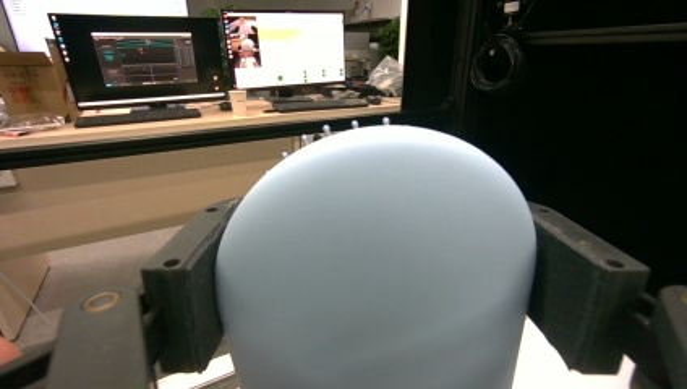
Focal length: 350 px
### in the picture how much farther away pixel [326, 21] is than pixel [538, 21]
Looks like 75.2 cm.

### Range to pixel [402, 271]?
I'd estimate 7.2 cm.

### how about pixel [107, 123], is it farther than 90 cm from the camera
yes

